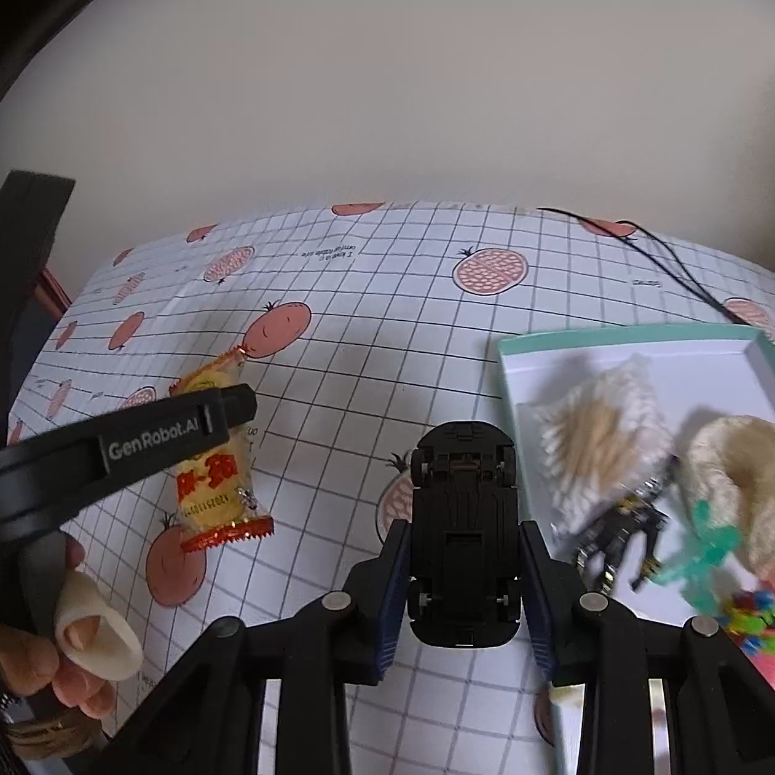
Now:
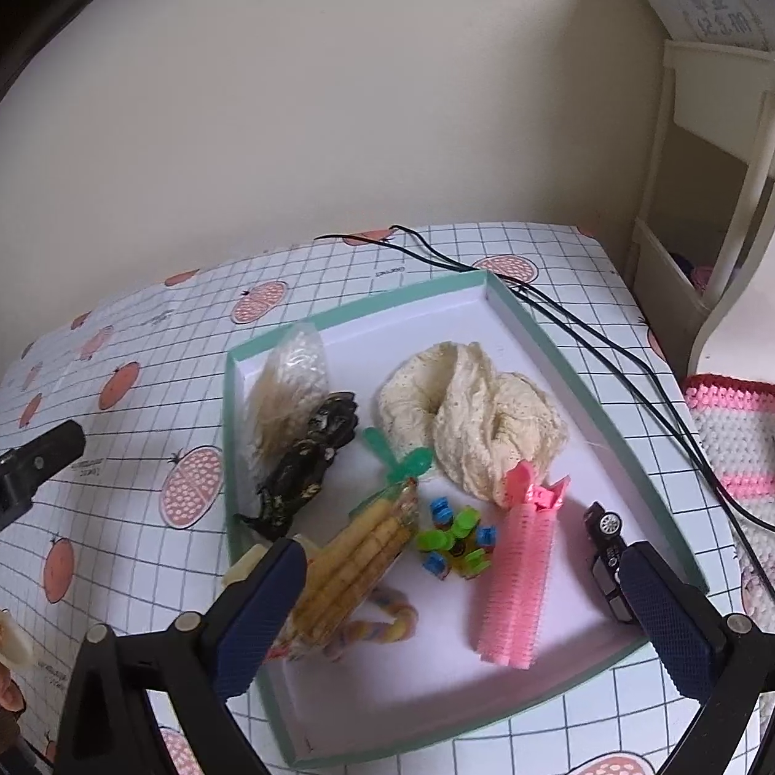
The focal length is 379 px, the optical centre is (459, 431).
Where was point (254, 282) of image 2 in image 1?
[475, 242]
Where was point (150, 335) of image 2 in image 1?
[321, 273]
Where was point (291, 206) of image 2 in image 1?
[511, 162]
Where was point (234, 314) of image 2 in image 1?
[458, 278]
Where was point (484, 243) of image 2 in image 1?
[725, 277]
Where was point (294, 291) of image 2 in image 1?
[538, 271]
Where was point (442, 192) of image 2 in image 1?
[680, 202]
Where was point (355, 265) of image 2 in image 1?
[605, 262]
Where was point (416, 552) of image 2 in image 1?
hidden
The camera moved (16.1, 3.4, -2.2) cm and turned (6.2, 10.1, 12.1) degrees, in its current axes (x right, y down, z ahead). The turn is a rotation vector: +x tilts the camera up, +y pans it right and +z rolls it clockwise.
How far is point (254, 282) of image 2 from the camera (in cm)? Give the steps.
In image 1: (475, 242)
Lens distortion: too large to triangulate
Depth by eye ≈ 37.5 cm
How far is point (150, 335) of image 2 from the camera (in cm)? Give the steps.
In image 1: (321, 273)
Lens distortion: too large to triangulate
Depth by eye ≈ 34.0 cm
